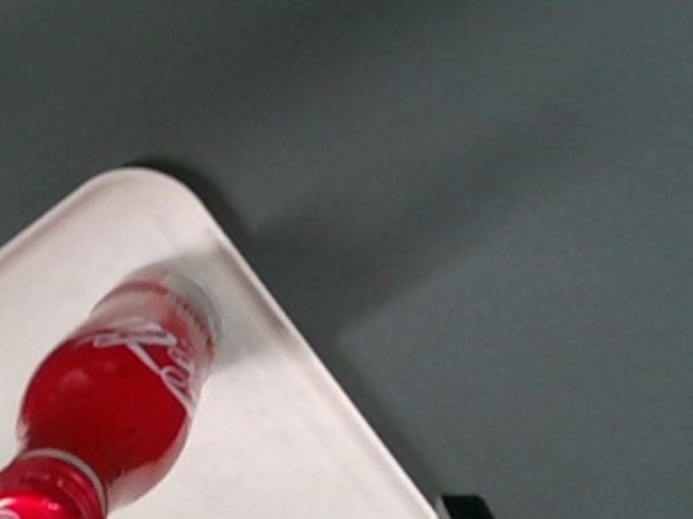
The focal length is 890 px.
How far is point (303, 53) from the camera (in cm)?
35.9
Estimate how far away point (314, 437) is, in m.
0.375
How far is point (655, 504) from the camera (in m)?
0.371
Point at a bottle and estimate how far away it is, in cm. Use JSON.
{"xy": [108, 403], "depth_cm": 24.4}
